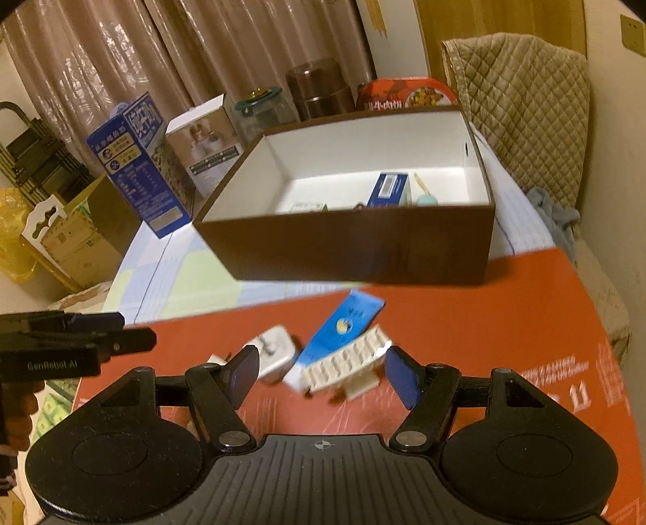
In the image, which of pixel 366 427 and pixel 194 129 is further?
pixel 194 129

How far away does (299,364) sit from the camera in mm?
294

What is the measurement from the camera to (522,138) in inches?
21.34

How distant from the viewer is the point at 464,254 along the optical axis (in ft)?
0.908

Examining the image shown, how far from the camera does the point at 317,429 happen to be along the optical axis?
27.0cm

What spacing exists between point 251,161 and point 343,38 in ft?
3.681

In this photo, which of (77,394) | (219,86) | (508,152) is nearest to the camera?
(77,394)

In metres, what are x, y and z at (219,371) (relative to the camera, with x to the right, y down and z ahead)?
(-0.036, 0.032, 0.098)

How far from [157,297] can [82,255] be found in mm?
950

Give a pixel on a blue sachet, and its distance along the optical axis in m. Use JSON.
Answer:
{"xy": [343, 327], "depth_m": 0.327}

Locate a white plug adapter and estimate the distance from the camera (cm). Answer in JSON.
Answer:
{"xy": [274, 355], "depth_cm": 30.7}

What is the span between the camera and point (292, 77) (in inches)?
17.79

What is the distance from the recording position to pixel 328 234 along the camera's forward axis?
0.999 ft

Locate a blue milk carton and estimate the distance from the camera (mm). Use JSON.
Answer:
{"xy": [137, 161], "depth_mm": 447}

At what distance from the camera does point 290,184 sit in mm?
549

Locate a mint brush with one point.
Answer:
(425, 198)

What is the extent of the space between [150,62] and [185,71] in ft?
0.855

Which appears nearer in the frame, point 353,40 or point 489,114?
point 489,114

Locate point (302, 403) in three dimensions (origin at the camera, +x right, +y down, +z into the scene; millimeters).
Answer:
(-21, 127, 292)

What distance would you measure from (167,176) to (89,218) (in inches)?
28.77

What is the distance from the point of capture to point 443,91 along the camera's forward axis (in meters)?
0.434
